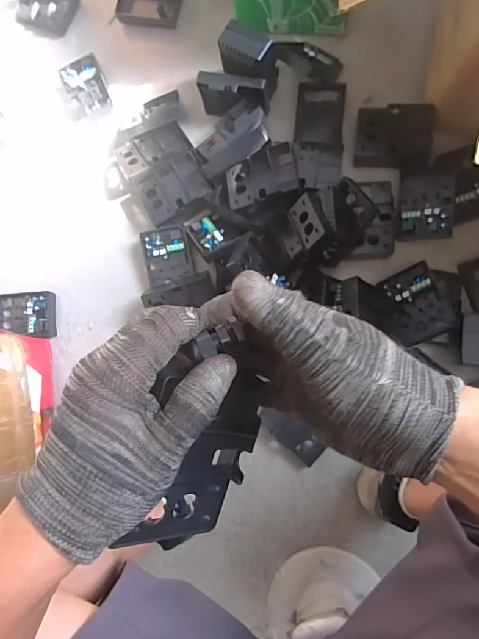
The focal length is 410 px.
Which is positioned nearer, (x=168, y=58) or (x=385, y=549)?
(x=385, y=549)

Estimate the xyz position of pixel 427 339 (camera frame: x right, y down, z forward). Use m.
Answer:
(0.304, 0.032, 0.662)

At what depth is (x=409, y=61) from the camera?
2.499 feet

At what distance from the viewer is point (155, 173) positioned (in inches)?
28.78

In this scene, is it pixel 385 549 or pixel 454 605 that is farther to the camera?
pixel 385 549

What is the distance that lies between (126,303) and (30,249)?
24.1 cm

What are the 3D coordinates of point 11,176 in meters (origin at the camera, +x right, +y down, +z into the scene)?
(-0.457, -0.286, 0.811)

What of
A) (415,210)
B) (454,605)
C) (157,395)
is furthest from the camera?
(415,210)

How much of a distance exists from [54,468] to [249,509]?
57.8 centimetres

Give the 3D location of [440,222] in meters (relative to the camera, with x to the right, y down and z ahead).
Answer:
(0.327, -0.157, 0.665)

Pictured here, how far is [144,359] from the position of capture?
0.21 meters

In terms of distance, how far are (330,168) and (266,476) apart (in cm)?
54.5

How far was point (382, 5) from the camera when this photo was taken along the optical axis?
730 mm

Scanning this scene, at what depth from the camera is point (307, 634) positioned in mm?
455

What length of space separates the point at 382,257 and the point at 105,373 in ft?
1.98

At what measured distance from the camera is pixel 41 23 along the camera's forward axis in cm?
82.6

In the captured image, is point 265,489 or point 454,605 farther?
point 265,489

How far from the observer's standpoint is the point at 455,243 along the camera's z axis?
694mm

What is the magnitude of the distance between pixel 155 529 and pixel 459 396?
21.1cm

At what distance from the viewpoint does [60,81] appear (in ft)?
2.66

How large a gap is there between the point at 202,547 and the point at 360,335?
65.6cm

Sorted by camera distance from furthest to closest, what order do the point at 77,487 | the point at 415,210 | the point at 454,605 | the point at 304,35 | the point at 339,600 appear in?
the point at 304,35 → the point at 415,210 → the point at 339,600 → the point at 454,605 → the point at 77,487

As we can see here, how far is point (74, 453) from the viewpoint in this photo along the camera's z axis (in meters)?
0.20
